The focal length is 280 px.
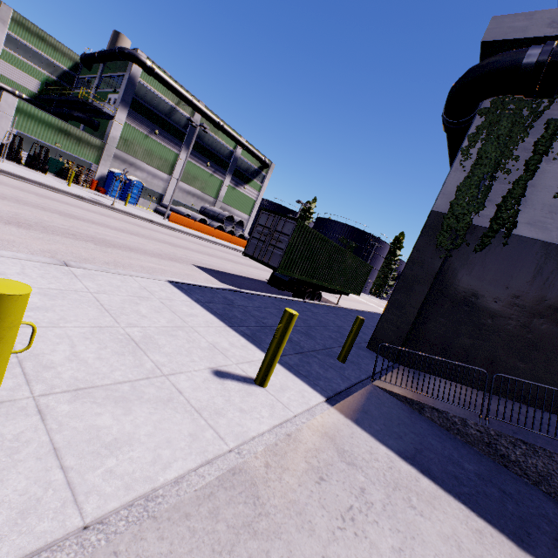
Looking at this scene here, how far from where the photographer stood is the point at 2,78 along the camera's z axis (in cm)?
3303

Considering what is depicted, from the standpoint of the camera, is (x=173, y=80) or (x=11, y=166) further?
(x=173, y=80)

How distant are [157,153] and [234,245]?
47.3 ft

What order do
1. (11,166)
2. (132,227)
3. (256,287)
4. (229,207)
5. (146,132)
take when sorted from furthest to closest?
(229,207), (146,132), (11,166), (132,227), (256,287)

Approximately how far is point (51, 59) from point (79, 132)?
17787mm

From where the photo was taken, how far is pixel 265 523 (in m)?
2.17

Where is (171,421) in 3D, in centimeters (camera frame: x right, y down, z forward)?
(-105, 139, 273)

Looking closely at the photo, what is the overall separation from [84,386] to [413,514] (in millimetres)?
3585

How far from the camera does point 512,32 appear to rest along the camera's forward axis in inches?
311

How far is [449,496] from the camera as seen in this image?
3453 mm

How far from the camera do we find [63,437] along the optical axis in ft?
6.99

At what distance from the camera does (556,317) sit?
7.32 meters

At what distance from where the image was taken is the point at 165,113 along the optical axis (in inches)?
1298

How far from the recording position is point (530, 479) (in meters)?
4.70

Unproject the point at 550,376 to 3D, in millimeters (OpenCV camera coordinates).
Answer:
(7038, 2519, 7230)

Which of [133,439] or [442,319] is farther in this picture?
[442,319]

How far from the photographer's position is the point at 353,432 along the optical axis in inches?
156

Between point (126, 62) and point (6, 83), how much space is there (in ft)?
54.6

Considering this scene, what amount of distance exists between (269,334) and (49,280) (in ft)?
14.1

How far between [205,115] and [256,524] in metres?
40.6

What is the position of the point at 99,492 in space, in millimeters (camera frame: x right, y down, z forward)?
(-1200, 1428, 1869)

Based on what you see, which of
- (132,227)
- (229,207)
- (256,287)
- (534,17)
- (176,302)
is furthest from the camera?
(229,207)

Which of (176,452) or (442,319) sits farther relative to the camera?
(442,319)
